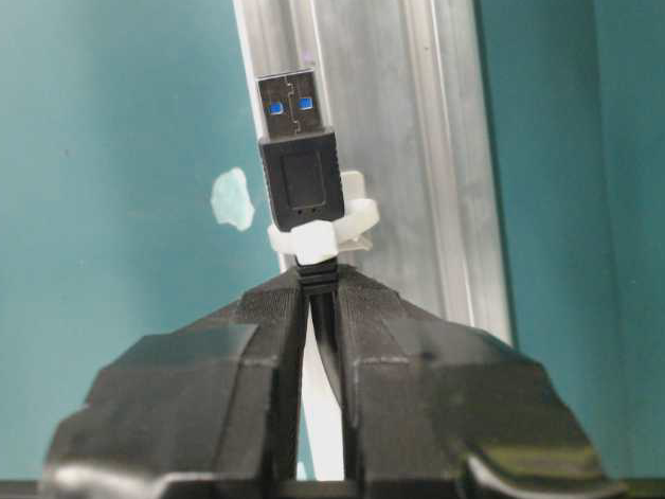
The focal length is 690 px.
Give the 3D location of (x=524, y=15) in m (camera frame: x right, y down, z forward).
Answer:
(0.058, -0.070, 0.208)

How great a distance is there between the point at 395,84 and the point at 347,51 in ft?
0.052

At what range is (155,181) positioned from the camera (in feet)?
0.690

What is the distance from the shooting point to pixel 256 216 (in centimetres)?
21.4

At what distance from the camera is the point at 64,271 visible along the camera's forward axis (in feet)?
0.697

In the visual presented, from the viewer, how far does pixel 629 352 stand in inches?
8.82

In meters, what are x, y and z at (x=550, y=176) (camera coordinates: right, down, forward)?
(0.068, -0.023, 0.215)

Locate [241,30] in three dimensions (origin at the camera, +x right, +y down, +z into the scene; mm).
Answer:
(-26, -63, 198)

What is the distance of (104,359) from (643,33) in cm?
19.5

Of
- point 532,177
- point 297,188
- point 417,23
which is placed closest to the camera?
point 297,188

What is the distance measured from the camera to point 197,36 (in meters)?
0.205

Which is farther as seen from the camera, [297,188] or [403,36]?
[403,36]

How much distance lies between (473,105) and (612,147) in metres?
0.054

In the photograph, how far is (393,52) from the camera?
7.41 inches

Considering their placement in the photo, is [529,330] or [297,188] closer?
[297,188]

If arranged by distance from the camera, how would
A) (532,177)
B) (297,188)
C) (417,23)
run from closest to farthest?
(297,188) < (417,23) < (532,177)

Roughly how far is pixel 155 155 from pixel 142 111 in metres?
0.013

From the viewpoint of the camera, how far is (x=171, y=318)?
21.6 centimetres

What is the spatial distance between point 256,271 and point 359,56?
7.2cm

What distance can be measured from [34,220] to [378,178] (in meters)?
0.106

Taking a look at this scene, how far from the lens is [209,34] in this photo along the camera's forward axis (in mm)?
205

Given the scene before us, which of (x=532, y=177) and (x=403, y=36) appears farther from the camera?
(x=532, y=177)

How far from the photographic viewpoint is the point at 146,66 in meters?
0.205
